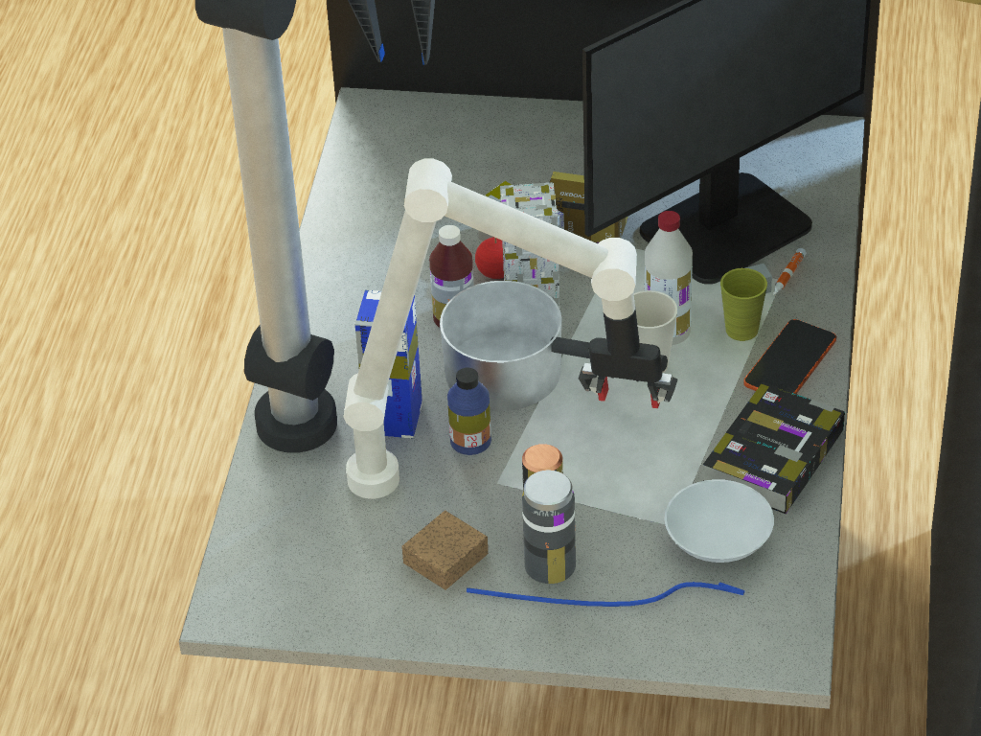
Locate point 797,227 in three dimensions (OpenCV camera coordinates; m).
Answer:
(0.457, -0.209, 3.967)

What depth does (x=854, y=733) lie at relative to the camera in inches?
176.21

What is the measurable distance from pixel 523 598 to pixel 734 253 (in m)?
0.736

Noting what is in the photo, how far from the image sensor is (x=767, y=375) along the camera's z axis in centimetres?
374.1

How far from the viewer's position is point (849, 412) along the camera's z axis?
16.520ft

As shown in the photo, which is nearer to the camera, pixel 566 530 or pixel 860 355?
pixel 566 530

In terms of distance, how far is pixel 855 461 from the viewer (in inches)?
194.51

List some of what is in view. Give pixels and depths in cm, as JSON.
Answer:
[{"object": "pot", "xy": [508, 341], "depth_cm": 381.5}, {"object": "jar", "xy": [549, 527], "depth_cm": 340.0}]

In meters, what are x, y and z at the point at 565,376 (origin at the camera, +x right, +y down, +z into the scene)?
(0.106, 0.012, 3.765)

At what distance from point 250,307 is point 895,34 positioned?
1614 millimetres

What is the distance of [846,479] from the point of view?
4907mm

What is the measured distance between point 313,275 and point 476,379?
45.6cm

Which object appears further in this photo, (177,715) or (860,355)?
(860,355)

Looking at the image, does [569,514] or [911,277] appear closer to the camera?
[569,514]

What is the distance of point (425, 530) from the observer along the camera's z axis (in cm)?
351.0

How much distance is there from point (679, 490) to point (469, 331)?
0.420 metres

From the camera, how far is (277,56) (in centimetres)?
326.2

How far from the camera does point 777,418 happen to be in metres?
3.640
